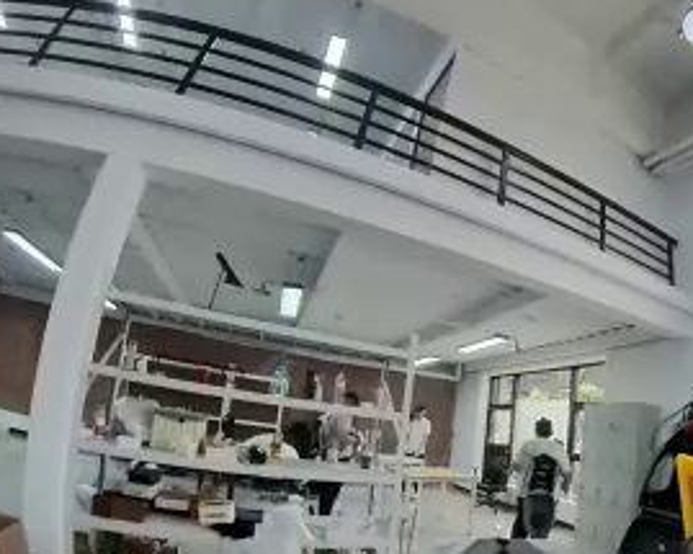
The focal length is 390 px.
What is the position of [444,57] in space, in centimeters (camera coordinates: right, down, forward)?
(94.5, -254.7, 426.4)

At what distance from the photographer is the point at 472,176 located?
3.349 metres

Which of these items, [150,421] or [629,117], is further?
[629,117]

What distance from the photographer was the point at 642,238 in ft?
11.741

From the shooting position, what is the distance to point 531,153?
3.648 meters

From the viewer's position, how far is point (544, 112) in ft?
12.694

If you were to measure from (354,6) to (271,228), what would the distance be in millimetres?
2949

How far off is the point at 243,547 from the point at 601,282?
3.465 metres

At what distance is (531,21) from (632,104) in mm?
1728

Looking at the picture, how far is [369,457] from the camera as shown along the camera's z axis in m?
2.535

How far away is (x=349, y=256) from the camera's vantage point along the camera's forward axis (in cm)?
372.2

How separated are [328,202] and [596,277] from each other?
2373mm

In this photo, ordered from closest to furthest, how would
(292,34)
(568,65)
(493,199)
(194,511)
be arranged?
(194,511)
(493,199)
(568,65)
(292,34)

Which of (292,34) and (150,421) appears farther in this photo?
(292,34)

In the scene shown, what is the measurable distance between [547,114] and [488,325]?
8.987ft

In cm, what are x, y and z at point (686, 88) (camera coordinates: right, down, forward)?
(418.4, -285.8, 377.4)

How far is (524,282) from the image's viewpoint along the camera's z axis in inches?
115.27

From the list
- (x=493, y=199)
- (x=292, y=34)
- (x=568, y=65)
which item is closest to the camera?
(x=493, y=199)

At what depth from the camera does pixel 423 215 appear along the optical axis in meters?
2.756

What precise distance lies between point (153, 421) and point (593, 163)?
4750 mm

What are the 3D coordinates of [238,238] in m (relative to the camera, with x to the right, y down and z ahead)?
(-1.009, -0.365, 3.887)

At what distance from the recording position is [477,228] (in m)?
2.825

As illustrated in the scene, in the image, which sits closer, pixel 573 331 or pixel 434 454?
pixel 573 331
